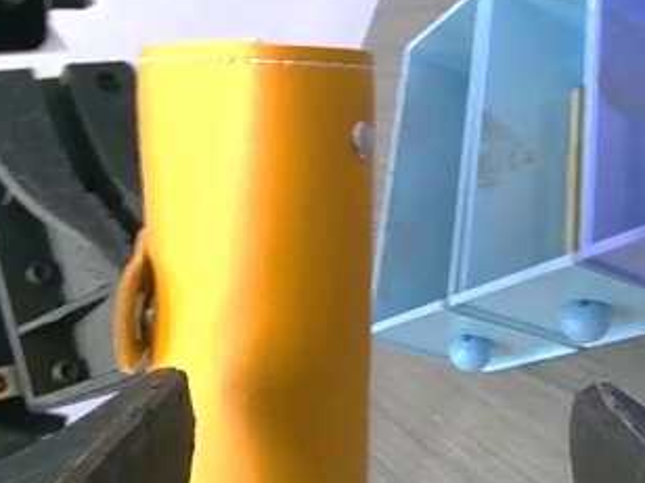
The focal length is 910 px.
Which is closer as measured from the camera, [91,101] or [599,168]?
[91,101]

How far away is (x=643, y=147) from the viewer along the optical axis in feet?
1.10

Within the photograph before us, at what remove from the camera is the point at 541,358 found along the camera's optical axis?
418 mm

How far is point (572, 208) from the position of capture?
40.7 cm

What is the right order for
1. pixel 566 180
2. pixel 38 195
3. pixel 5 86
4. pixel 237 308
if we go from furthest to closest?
pixel 566 180 → pixel 5 86 → pixel 38 195 → pixel 237 308

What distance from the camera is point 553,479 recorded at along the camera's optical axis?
39.0 cm

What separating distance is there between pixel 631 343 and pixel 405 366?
18.2 cm

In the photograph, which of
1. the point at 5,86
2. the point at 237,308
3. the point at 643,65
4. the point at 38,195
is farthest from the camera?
the point at 643,65

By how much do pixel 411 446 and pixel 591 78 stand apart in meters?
0.25

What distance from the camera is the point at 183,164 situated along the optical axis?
163mm

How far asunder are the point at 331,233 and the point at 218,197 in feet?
0.07

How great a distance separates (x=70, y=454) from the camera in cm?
10.7

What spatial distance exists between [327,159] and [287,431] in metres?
0.05

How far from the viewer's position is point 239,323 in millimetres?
157

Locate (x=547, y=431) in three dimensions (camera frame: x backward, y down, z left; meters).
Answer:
(-0.404, 0.087, -0.103)

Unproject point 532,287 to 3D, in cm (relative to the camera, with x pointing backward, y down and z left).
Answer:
(-33.5, 1.7, -8.0)

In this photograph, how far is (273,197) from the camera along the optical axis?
0.15m

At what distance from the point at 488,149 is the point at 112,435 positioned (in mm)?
311

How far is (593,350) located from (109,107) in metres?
0.23

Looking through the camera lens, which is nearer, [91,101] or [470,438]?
[91,101]

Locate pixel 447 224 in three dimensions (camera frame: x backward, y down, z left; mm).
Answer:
(-462, -8, -65)

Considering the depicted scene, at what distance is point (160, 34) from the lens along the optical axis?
756 mm

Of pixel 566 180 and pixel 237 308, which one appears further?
pixel 566 180
